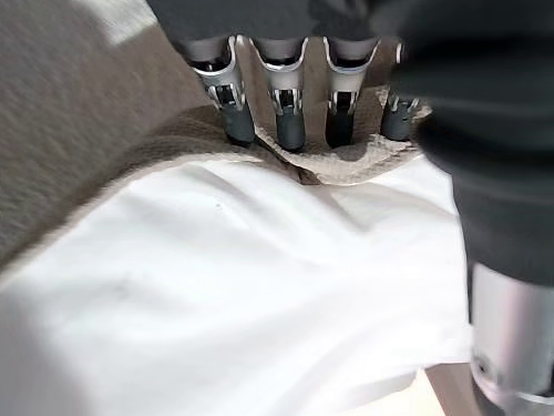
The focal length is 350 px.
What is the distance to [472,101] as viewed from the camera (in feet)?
0.192

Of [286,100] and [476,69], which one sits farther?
[286,100]

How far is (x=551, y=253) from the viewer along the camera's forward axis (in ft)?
0.210

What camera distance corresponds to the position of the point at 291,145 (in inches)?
5.80

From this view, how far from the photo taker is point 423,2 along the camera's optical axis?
0.057 m

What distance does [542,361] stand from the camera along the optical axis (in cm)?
7.8

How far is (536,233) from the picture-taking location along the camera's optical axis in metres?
0.064

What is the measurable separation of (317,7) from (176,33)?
0.043m

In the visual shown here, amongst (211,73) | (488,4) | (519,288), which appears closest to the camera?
(488,4)

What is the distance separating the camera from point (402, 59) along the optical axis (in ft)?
0.229

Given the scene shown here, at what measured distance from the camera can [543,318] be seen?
2.84 inches

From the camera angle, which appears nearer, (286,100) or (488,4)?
(488,4)

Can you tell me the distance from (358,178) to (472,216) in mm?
82

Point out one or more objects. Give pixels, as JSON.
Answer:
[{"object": "beige textured cover", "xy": [64, 148]}, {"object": "white duvet", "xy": [264, 315]}]

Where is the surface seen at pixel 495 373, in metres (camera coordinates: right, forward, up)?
(0.059, 0.089, -0.045)

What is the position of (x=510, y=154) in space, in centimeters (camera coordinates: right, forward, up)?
(4.1, 6.0, 0.9)

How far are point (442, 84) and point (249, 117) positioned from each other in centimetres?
8.6
